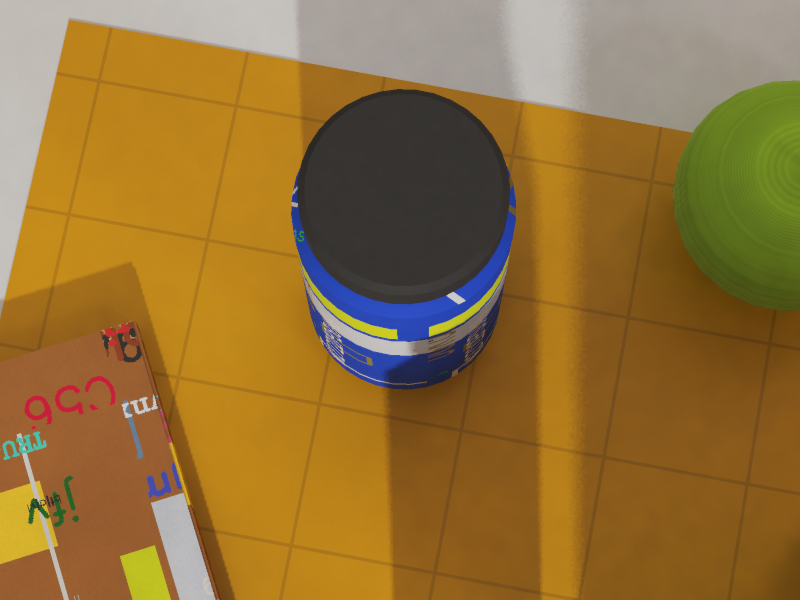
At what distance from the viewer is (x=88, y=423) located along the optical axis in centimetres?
71.7

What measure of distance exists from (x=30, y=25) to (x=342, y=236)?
20.1cm

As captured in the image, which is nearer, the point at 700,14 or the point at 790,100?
the point at 790,100

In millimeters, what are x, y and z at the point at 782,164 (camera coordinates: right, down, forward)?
(111, -39, 679)

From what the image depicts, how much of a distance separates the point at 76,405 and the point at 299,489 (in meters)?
0.073

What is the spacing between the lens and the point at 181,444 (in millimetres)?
727

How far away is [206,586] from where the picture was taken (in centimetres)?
70.6

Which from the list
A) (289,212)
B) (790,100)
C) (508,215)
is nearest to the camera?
(508,215)

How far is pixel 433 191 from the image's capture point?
1.981 ft

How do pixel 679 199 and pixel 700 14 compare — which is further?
pixel 700 14

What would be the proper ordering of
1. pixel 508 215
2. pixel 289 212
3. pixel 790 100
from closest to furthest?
pixel 508 215, pixel 790 100, pixel 289 212

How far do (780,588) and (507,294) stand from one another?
124 mm

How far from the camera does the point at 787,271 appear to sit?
68.4 cm

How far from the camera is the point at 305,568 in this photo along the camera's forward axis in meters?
0.719

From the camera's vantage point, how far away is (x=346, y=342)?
0.676 meters

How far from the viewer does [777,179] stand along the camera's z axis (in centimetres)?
67.8

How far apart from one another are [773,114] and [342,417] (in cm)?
16.2

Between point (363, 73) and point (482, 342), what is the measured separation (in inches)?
4.02

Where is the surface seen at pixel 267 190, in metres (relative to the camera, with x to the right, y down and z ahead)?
(-0.042, -0.035, 0.744)

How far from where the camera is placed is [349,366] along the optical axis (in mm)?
714

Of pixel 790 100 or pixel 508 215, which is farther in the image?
pixel 790 100

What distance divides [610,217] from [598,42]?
58mm

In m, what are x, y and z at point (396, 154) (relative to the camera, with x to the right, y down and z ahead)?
(-0.001, -0.038, 0.606)
